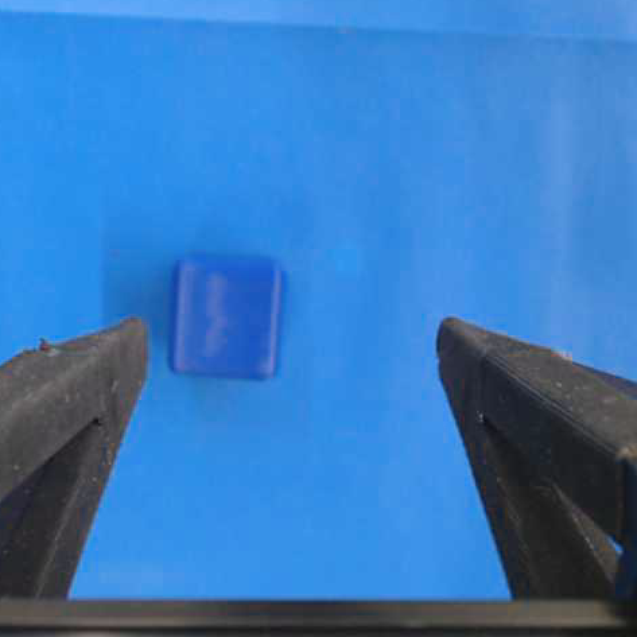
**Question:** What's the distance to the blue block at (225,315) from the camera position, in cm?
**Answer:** 29.6

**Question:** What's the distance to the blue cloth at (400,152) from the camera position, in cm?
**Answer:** 33.2

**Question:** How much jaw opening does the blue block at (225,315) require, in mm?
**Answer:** 37

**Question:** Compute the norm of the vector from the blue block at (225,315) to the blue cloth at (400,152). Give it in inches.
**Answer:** 3.8

